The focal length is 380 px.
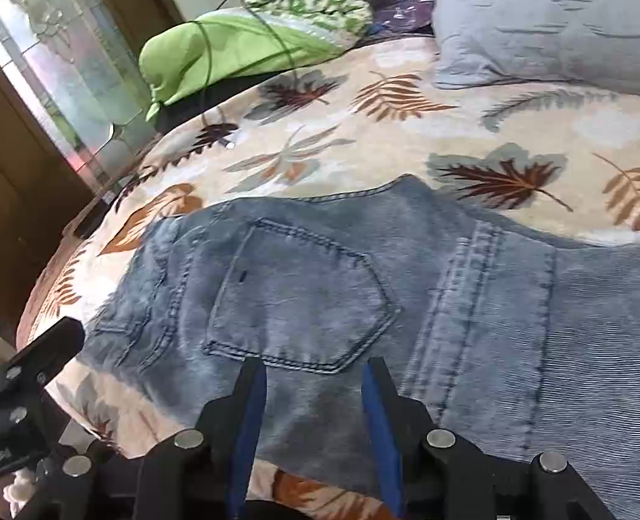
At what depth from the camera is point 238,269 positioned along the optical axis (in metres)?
0.289

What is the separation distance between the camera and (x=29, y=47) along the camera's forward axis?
648 mm

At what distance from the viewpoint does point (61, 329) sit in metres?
0.145

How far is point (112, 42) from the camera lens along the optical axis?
0.856 m

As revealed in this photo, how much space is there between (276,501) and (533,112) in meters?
0.505

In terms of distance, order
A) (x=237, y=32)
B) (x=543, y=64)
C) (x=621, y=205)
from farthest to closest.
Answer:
(x=237, y=32) > (x=543, y=64) > (x=621, y=205)

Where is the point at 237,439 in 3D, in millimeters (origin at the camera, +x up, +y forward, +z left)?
(-41, 79, 19)

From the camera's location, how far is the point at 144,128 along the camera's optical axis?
3.383 feet

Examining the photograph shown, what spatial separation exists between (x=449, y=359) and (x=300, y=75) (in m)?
0.553

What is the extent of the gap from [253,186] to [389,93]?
0.242 meters

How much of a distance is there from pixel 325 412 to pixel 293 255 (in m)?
0.126

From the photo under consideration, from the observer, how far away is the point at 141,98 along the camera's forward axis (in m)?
0.999

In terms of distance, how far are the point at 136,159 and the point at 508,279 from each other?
25.22 inches

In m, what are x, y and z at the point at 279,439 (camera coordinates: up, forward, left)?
(-0.111, 0.216, 0.025)

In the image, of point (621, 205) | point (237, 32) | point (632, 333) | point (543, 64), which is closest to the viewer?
point (632, 333)

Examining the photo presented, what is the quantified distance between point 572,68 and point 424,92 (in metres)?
0.227

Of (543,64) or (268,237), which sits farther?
(543,64)

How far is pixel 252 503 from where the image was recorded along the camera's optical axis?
0.837 ft

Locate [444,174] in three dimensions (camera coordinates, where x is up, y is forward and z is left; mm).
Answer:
(89, 372, -128)

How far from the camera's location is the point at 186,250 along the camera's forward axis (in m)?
0.322

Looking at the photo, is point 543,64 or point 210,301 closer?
point 210,301

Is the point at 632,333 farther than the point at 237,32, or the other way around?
the point at 237,32

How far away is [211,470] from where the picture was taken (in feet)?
0.228
